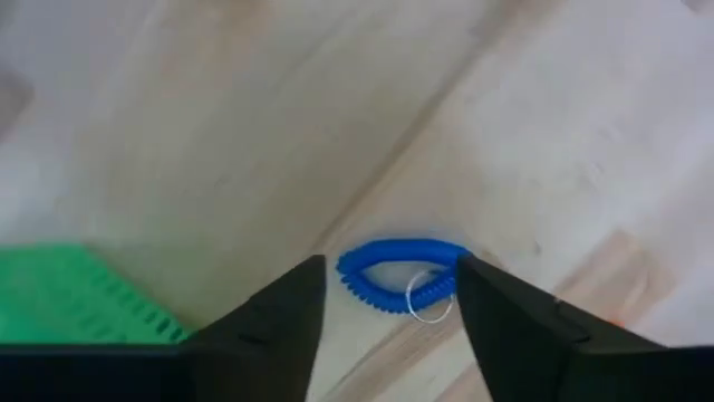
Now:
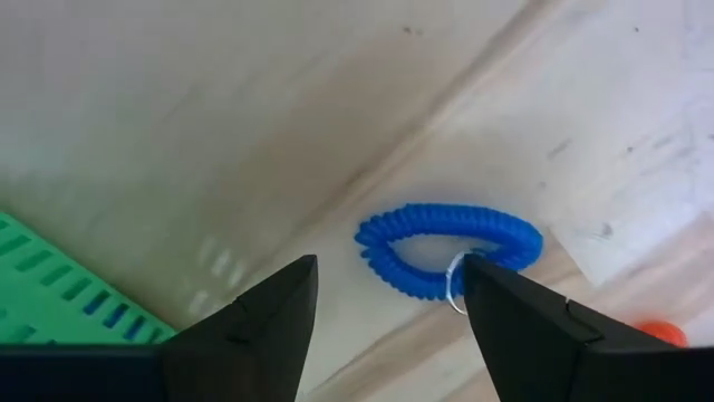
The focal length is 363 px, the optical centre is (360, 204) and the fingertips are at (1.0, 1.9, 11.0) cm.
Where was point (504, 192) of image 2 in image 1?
[452, 222]
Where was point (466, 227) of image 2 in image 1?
[420, 254]
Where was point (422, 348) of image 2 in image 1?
[405, 358]
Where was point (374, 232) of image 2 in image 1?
[350, 263]
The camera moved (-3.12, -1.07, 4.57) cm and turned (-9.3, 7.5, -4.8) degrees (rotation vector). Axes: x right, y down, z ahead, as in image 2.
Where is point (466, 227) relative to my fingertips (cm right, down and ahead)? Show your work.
Match in image 1: (420, 254)
Lens distortion: small
Without the rotation = (420, 254) rotated by (9.3, -7.5, 4.8) degrees = (370, 197)
Disparity in x = 370 - 466 = -96 px
Pixels from centre = 370 - 360 = 10 px
Depth = (focal length * move right - pixels from centre * move ahead) / disparity = (363 * (-3.12) - 10 * 4.57) / (-96) = (-1132.56 - 45.7) / (-96) = -1178.26 / (-96) = 12.3 cm
Right of the camera = (x - centre x) * depth / focal length = (466 - 360) * 12.3 / 363 = 3.6 cm
Down from the camera = (y - centre y) * depth / focal length = (227 - 204) * 12.3 / 363 = 0.8 cm
From the fingertips = (right, down, depth) - fingertips = (3.6, 0.8, 12.3) - (1.0, 1.9, 11.0) = (2.6, -1.1, 1.3) cm
Would the fingertips close on that exact spot? no
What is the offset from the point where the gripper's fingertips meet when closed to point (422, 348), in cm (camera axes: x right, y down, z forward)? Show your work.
Match in image 1: (405, 358)
Lens distortion: small
Without the rotation = (405, 358) rotated by (9.3, -7.5, 4.8) degrees = (346, 293)
Disparity in x = 346 - 422 = -76 px
Pixels from centre = 346 - 360 = -14 px
Depth = (focal length * move right - pixels from centre * move ahead) / disparity = (363 * (-3.12) - (-14) * 4.57) / (-76) = (-1132.56 - (-63.98)) / (-76) = -1068.58 / (-76) = 14.1 cm
Right of the camera = (x - centre x) * depth / focal length = (422 - 360) * 14.1 / 363 = 2.4 cm
Down from the camera = (y - centre y) * depth / focal length = (348 - 204) * 14.1 / 363 = 5.6 cm
From the fingertips = (right, down, depth) - fingertips = (2.4, 5.6, 14.1) - (1.0, 1.9, 11.0) = (1.4, 3.7, 3.1) cm
Would the fingertips close on that exact spot? no
